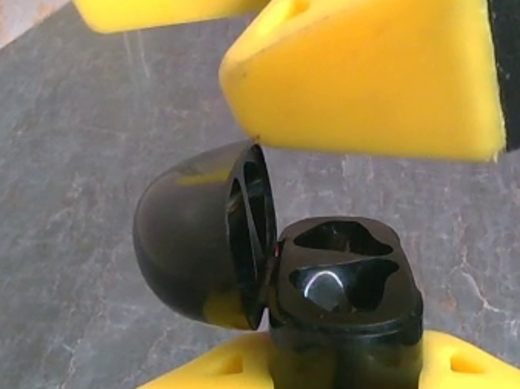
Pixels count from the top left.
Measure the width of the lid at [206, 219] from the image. Roughly 2.0 cm.
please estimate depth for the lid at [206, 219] The depth is 7.2 cm.
